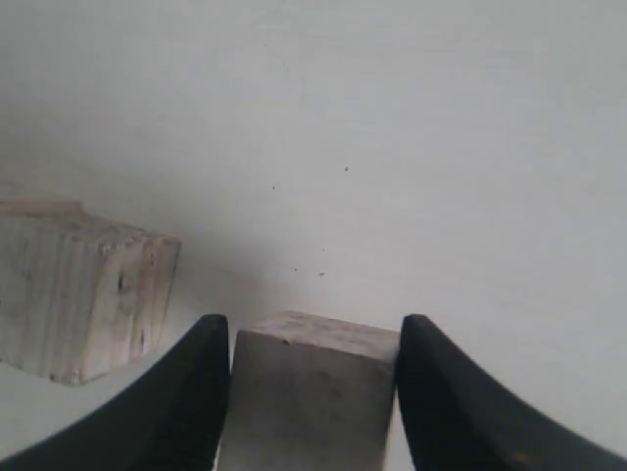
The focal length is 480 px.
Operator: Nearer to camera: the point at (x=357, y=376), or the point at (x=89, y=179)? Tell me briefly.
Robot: Going with the point at (x=357, y=376).
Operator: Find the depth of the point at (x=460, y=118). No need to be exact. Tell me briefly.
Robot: Roughly 18 centimetres from the viewpoint.
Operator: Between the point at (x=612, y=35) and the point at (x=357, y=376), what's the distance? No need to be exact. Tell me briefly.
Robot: Just about 15 centimetres.
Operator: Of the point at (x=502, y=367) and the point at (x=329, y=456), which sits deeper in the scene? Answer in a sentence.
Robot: The farther one is the point at (x=502, y=367).
